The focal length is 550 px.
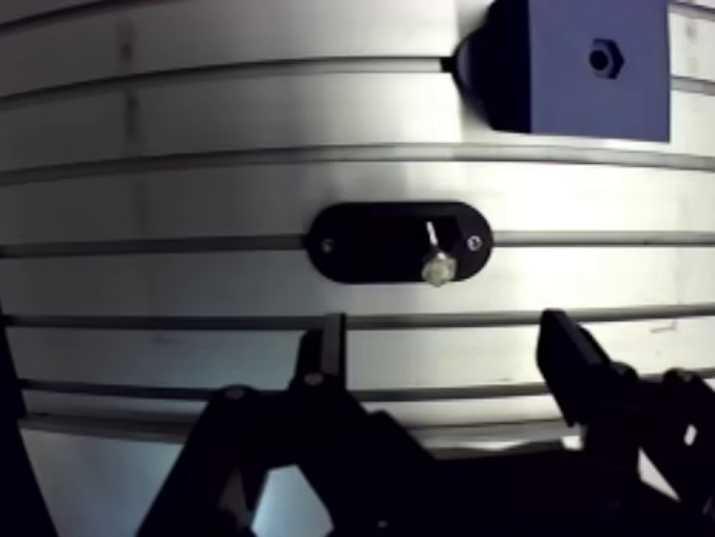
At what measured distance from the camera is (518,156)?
305 mm

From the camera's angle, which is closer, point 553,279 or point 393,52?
point 393,52

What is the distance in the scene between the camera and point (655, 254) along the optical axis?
0.31 meters

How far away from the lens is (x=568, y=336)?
15.1 centimetres

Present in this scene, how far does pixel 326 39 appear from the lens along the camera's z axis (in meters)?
0.28

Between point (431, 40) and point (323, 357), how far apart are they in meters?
0.21

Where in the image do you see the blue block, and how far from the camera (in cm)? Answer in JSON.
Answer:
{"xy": [581, 64], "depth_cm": 22.0}

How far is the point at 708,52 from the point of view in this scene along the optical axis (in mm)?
278

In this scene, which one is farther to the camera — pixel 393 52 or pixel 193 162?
pixel 193 162

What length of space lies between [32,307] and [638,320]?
1.339 ft

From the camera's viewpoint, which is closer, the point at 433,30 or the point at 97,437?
the point at 433,30

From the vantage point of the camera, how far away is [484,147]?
305 millimetres

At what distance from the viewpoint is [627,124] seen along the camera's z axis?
227 mm

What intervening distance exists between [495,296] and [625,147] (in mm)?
123

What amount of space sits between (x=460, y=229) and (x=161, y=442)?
0.24 m

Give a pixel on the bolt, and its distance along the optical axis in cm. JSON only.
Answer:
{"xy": [435, 263], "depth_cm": 26.2}

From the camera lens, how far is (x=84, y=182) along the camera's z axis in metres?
0.30

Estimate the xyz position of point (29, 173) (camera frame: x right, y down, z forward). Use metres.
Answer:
(-0.214, -0.063, 0.308)

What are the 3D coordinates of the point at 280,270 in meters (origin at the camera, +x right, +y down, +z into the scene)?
(-0.045, 0.001, 0.319)
